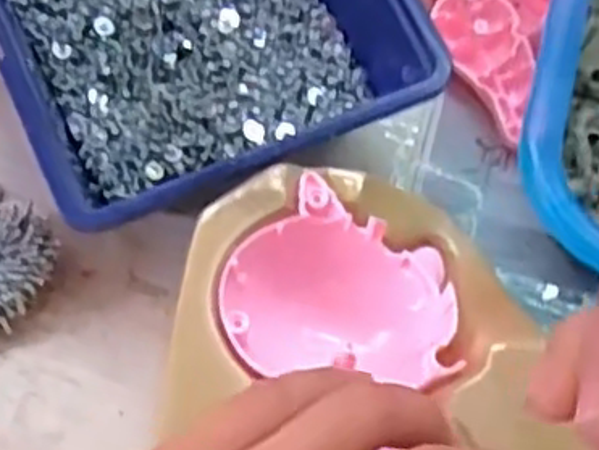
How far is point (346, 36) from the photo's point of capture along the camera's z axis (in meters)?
0.374

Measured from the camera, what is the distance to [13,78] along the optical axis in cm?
30.9

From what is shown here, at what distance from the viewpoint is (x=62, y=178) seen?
30.4 cm

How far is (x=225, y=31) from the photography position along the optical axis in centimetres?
37.6

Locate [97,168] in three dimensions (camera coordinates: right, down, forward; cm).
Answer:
(-7.3, -2.0, 34.5)

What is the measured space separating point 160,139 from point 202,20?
5.2 centimetres

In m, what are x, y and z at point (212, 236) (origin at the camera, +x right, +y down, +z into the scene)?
(-0.028, 0.003, 0.307)

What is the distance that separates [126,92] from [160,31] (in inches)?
1.09

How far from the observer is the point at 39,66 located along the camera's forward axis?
1.162ft

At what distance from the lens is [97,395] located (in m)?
0.336

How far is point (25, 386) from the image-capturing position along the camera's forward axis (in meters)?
0.334

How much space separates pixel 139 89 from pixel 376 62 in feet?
0.298

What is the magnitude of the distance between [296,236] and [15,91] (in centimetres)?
10.2

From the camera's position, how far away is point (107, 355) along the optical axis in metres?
0.342

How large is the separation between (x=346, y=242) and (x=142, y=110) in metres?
0.099

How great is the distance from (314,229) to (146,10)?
11.9 cm

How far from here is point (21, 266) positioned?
32.8 centimetres

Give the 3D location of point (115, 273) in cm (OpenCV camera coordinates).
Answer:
(-6.7, 1.8, 35.2)
